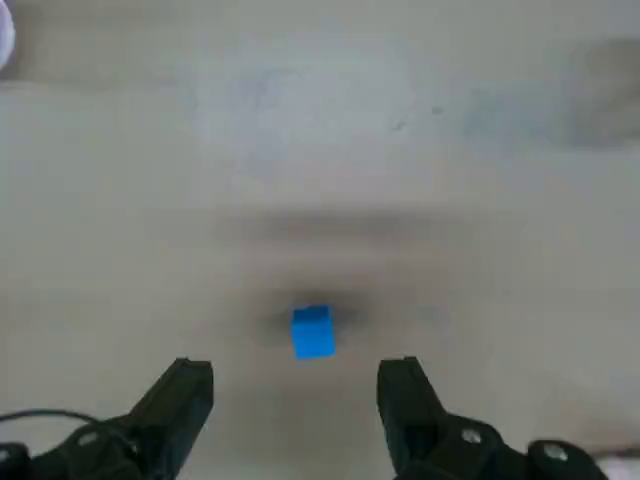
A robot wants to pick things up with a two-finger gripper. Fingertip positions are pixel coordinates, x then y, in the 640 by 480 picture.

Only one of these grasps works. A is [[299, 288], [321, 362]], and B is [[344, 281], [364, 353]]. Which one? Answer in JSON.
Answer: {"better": "A", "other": "misses"}

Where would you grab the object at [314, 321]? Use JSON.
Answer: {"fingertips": [[284, 329], [343, 322]]}

